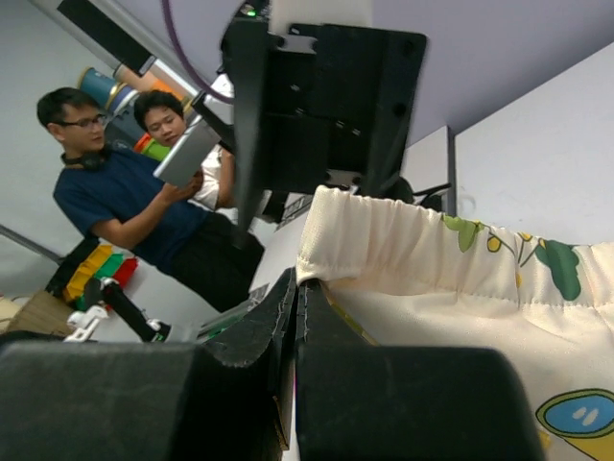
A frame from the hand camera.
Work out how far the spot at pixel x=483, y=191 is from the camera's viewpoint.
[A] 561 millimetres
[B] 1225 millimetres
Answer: A
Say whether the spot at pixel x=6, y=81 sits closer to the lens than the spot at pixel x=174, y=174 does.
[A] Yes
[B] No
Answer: B
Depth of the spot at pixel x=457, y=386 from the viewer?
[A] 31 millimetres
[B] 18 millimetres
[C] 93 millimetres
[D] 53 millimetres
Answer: A
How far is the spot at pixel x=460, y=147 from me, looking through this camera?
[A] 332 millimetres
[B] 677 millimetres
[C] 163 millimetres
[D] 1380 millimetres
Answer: B
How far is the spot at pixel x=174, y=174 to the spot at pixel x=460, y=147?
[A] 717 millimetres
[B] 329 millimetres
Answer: A
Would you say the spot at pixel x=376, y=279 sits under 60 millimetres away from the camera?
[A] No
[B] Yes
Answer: A
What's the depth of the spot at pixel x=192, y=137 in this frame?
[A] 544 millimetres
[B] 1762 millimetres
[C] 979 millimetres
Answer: C
